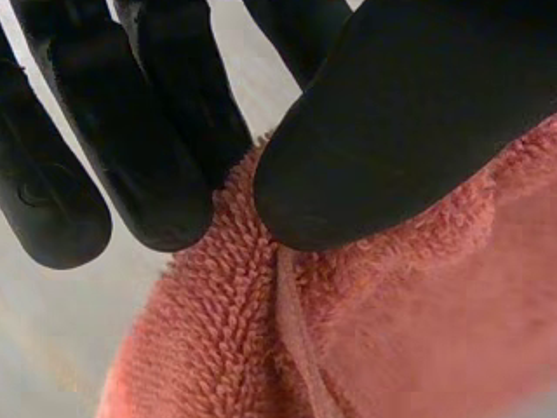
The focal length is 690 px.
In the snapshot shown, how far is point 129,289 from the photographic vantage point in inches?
22.53

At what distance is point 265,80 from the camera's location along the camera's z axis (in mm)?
641

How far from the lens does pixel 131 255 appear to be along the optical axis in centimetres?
58.1

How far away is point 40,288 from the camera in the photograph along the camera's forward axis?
57.0 centimetres

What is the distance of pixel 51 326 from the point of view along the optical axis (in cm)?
56.0
